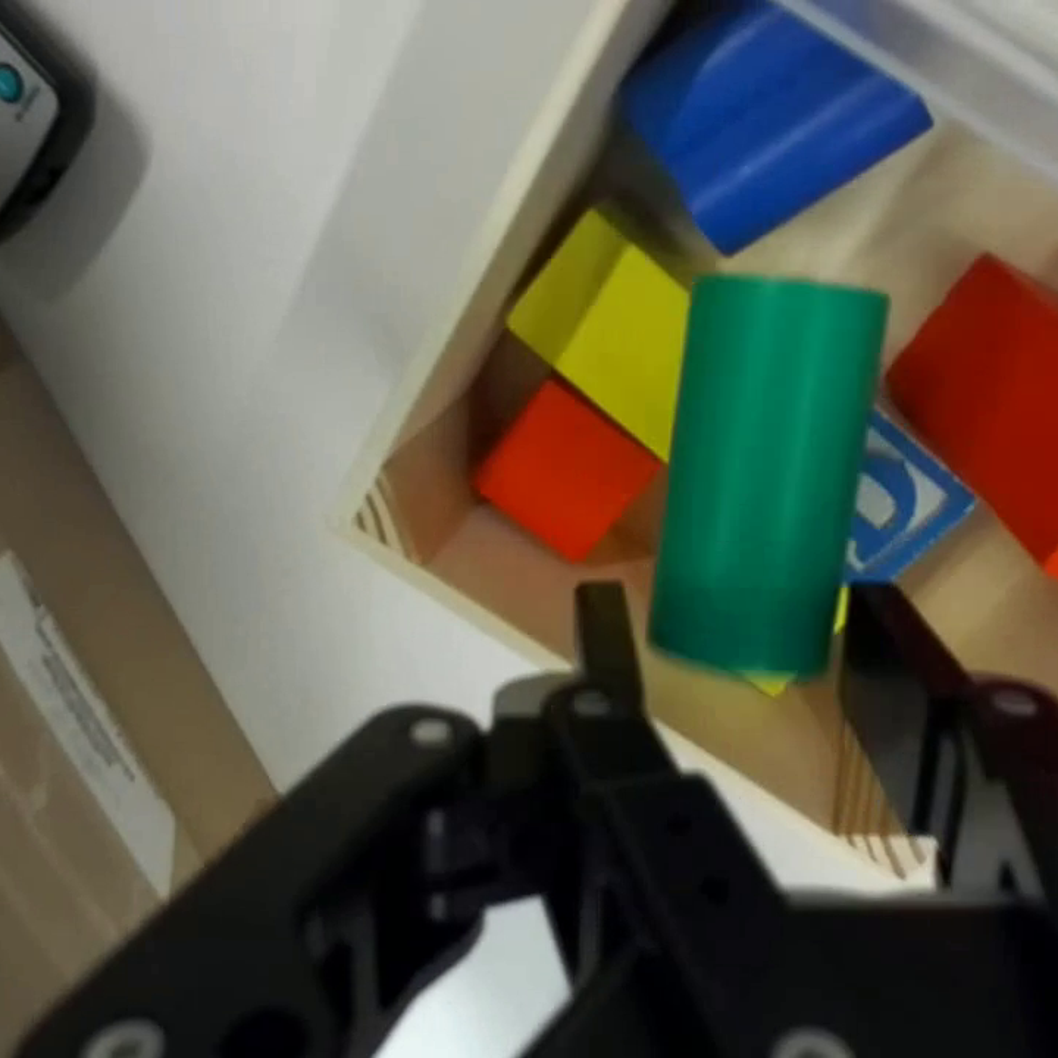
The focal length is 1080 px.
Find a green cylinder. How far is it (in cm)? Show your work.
Position in the image: (785, 335)
Edges: (740, 671), (792, 280)
Size in pixels = sqrt((792 - 740)^2 + (671 - 280)^2) = 394 px
True size: about 5.9 cm
Depth = focal length * true size / size in pixels = 1080 * 5.9 / 394 = 16.2 cm
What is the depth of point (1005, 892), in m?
0.099
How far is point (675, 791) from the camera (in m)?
0.101
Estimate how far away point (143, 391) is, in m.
0.280
